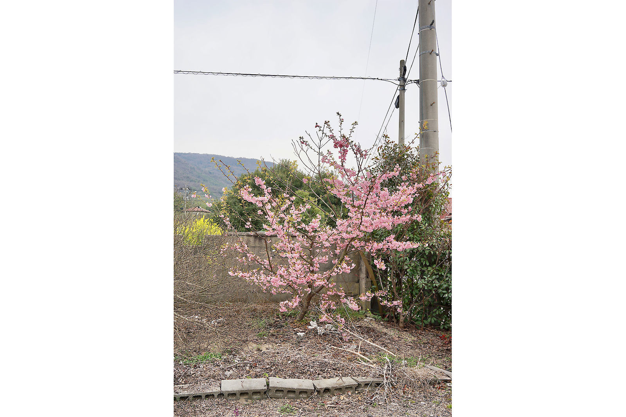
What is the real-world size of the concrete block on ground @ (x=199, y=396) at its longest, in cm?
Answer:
41
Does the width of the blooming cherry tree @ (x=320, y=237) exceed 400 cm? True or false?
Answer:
false
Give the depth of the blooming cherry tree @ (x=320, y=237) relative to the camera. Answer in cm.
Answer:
457
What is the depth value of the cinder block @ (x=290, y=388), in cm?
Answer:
321
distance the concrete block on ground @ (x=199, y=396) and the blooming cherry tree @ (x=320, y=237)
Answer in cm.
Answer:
215
